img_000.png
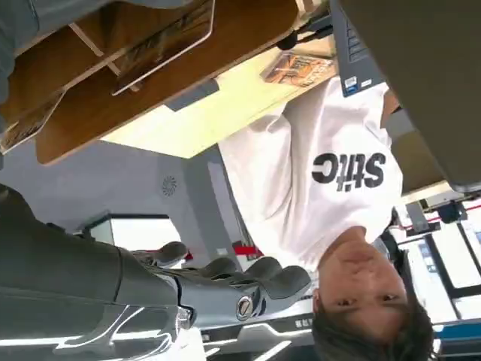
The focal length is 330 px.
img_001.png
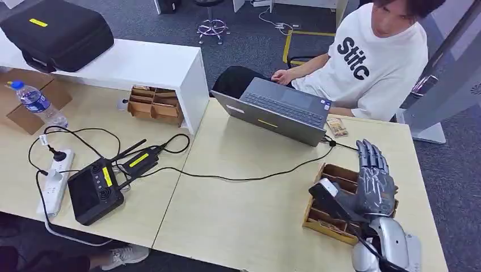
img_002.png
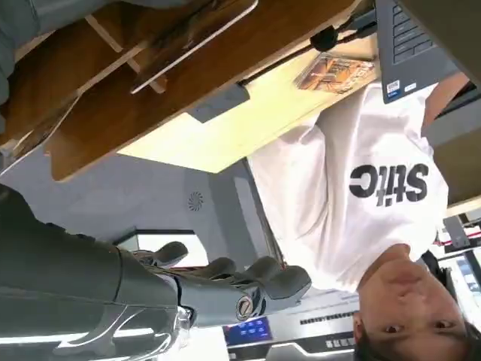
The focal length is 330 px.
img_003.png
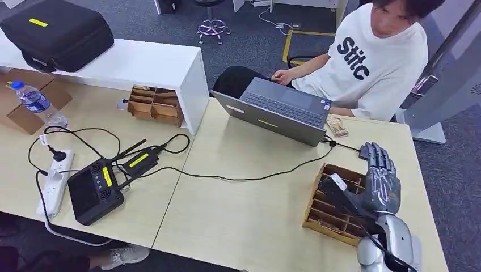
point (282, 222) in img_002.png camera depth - 0.575 m
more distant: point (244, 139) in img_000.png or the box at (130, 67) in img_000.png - point (244, 139) in img_000.png
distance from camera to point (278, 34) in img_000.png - 0.161 m
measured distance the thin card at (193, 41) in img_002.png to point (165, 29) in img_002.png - 0.027 m
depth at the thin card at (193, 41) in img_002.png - 0.113 m
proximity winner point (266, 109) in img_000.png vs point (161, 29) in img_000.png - point (161, 29) in img_000.png
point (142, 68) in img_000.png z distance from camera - 0.142 m
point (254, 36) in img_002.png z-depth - 0.144 m
